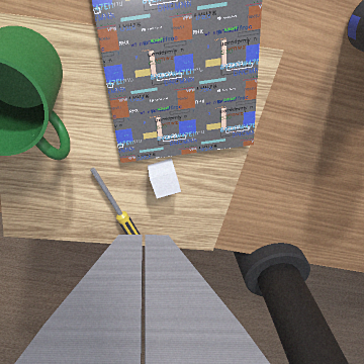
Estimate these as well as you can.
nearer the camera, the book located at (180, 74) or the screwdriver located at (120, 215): book
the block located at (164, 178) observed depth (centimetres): 40.0
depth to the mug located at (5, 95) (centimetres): 34.3
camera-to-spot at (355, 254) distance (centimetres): 55.9
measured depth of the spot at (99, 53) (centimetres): 34.1
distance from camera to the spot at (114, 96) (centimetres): 35.7
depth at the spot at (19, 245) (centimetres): 129.6
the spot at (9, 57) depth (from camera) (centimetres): 24.8
